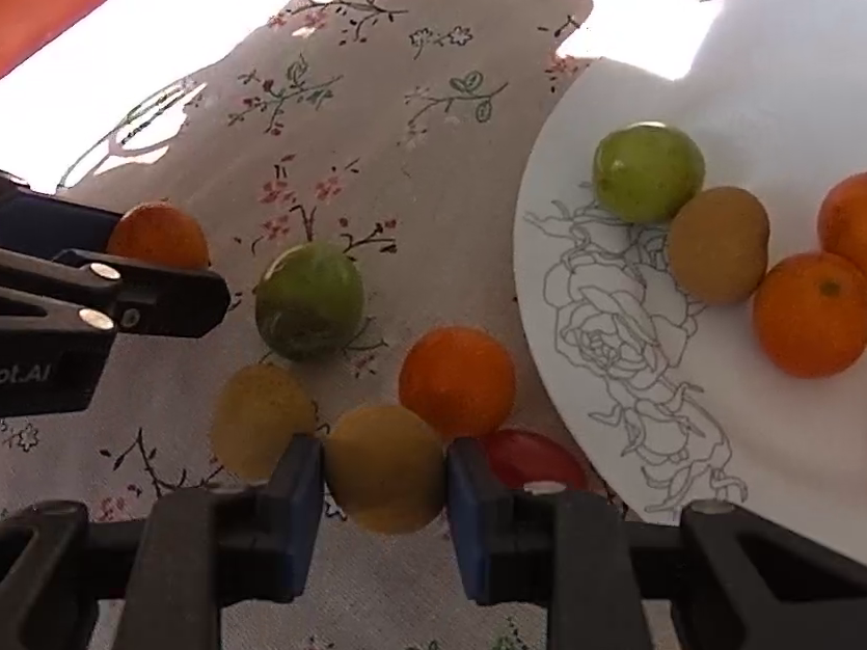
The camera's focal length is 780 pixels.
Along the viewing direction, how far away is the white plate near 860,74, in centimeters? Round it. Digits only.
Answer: 22
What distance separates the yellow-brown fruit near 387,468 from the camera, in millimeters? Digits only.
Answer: 138
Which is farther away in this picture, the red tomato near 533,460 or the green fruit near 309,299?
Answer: green fruit
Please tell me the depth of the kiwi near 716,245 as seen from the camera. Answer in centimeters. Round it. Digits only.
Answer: 18
